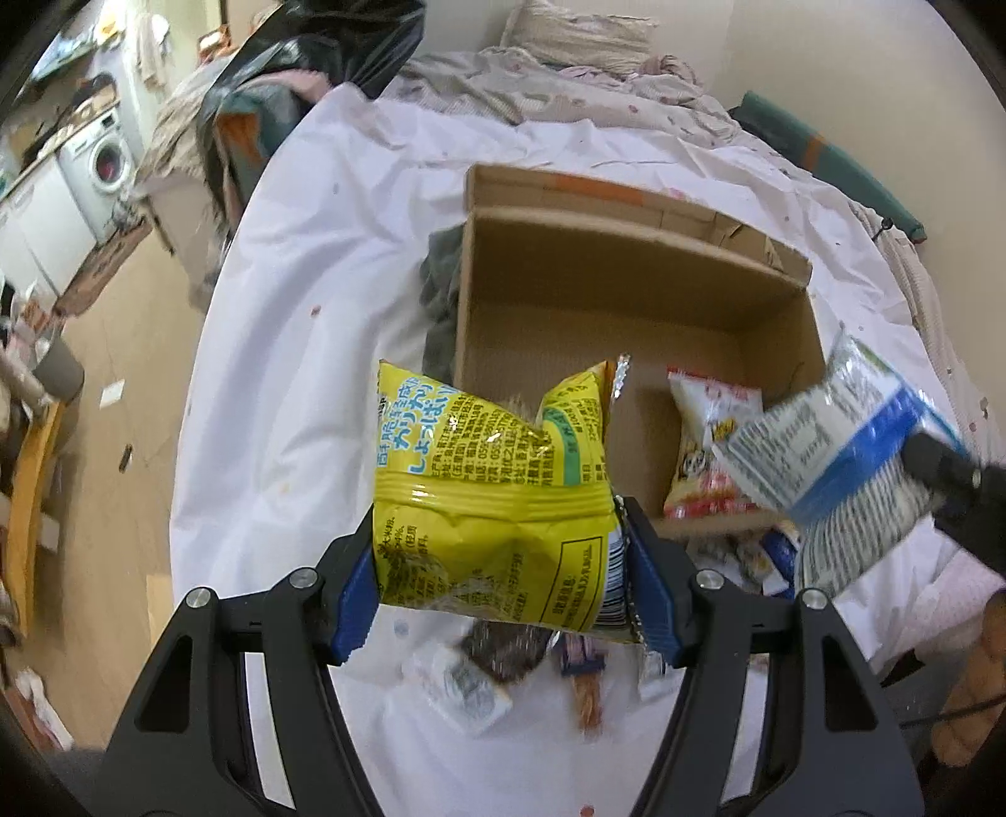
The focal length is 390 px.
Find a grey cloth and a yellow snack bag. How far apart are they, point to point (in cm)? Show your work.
Grey cloth: pixel (441, 296), depth: about 32.8 cm
Yellow snack bag: pixel (497, 497), depth: about 8.3 cm
Difference in the image plane: about 12.7 cm
Depth difference = 32.8 - 8.3 = 24.5 cm
Distance = sqrt(difference in the image plane^2 + depth difference^2) = sqrt(12.7^2 + 24.5^2) = 27.6 cm
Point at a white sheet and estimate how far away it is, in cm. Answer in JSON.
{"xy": [302, 315], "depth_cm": 32.9}
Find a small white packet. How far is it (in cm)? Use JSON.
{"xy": [466, 685], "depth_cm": 19.4}
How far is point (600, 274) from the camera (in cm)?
26.7
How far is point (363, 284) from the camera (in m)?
0.360
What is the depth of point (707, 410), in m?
0.265
